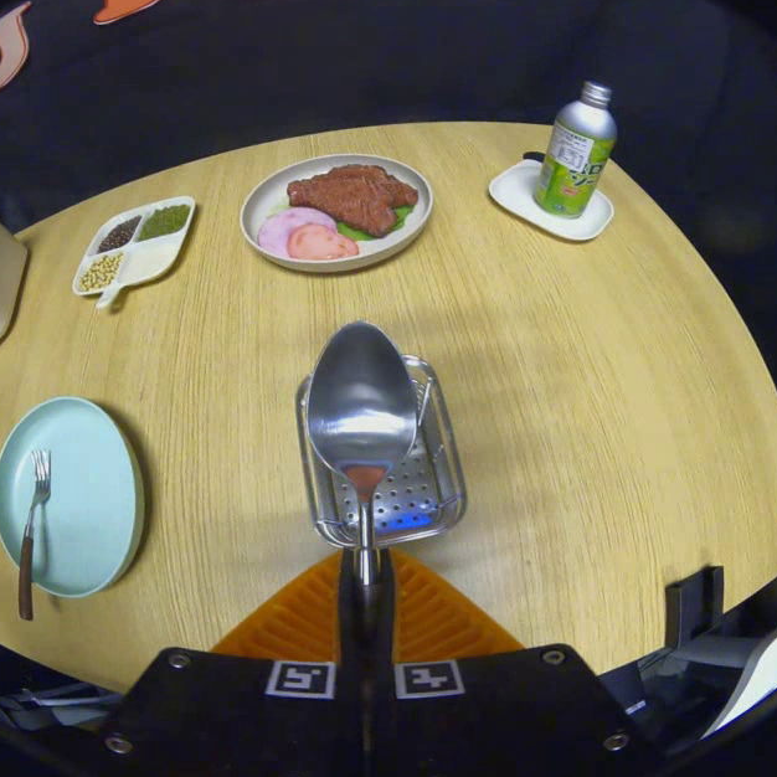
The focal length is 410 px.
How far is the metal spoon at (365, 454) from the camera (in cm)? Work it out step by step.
Real span ≈ 3.3 cm
Edges: (315, 452), (405, 457)
Span in pixels = sqrt((405 - 315)^2 + (457 - 452)^2) = 90 px
Distance = focal length * real span / span in pixels = 410 * 3.3 / 90 = 15.0 cm
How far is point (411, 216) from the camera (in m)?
0.388
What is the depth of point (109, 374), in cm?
35.9
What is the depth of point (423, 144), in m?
0.470
